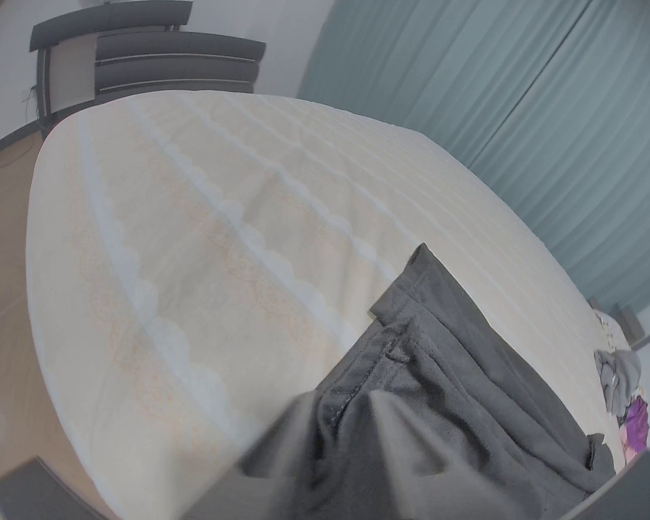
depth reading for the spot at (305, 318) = 125 mm
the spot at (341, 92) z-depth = 1598 mm
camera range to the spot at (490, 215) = 492 mm
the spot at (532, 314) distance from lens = 248 mm
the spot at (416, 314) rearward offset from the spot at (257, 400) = 57 mm
